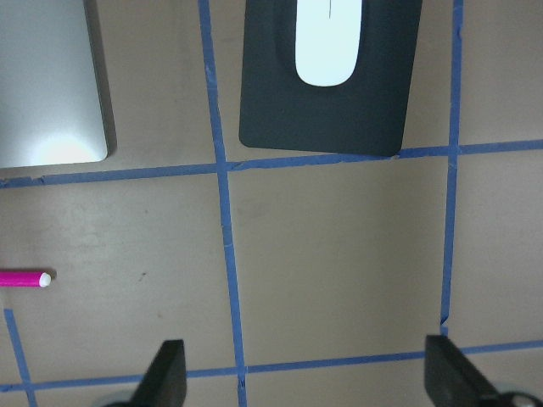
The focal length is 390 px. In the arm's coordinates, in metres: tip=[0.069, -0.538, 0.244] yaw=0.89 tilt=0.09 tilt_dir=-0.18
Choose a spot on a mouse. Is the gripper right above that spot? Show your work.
Mouse: pixel (328, 25)
Going straight down, the gripper lands at: (275, 215)
Gap right in the picture ≈ 0.050 m
Gap up in the picture ≈ 0.180 m
Picture right, in the arm's axes = (cos(yaw), sin(yaw)) = (cos(0.89), sin(0.89)) = (0.629, 0.777)
Picture up, in the arm's axes = (-sin(yaw), cos(yaw)) = (-0.777, 0.629)
Move = gap right × picture right + gap up × picture up = 0.050 × (0.629, 0.777) + 0.180 × (-0.777, 0.629) = (-0.108, 0.152) m
Goal = tip + move = (0.069, -0.538) + (-0.108, 0.152) = (-0.039, -0.386) m
Distance to move = √((-0.108)² + 0.152²) = 0.186 m
Lined up (within 0.02 m)? 0.186 ≥ 0.02, so no
